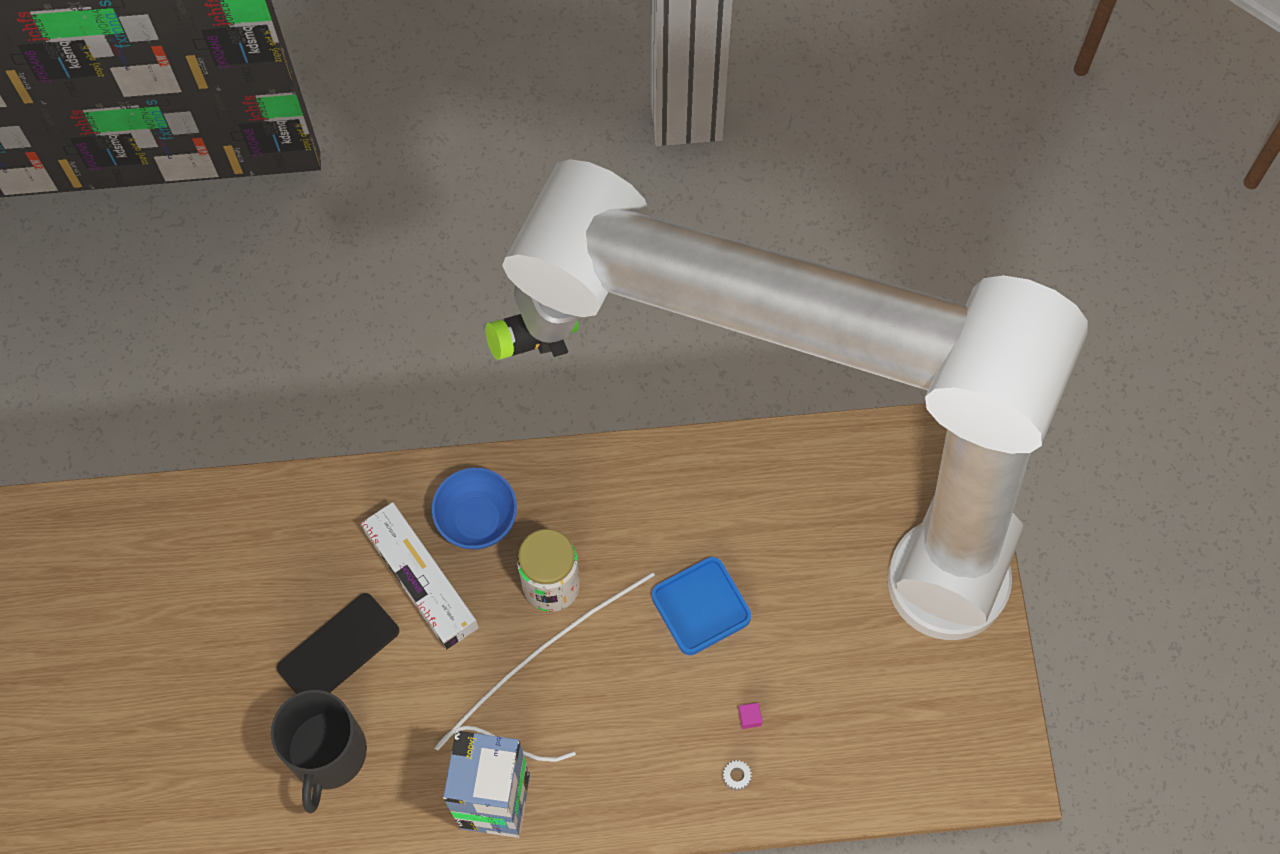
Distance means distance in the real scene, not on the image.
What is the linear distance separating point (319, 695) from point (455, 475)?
317 mm

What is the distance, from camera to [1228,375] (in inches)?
131.04

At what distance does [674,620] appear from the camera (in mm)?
2235

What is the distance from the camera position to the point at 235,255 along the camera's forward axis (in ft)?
11.233

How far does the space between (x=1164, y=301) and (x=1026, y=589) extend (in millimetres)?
610

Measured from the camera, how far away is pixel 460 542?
225.7 centimetres

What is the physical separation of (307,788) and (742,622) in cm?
53.6

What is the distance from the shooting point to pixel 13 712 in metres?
2.201

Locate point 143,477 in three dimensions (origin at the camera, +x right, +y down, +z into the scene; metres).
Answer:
(-0.609, 0.062, 2.307)

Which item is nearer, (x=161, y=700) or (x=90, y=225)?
(x=161, y=700)

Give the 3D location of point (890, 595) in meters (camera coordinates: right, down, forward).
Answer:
(0.299, 0.201, 2.241)

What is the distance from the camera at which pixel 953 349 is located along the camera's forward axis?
166.1 cm

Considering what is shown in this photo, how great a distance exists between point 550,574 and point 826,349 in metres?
0.531

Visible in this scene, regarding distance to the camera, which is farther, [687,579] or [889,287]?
[687,579]

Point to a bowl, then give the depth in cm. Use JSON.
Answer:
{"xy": [474, 508], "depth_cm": 228.6}

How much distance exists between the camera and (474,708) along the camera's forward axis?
219.6cm

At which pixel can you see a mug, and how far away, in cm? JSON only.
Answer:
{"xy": [318, 743], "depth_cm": 218.2}

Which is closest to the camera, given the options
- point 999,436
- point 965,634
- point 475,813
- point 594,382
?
point 999,436

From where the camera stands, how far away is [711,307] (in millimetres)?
1800
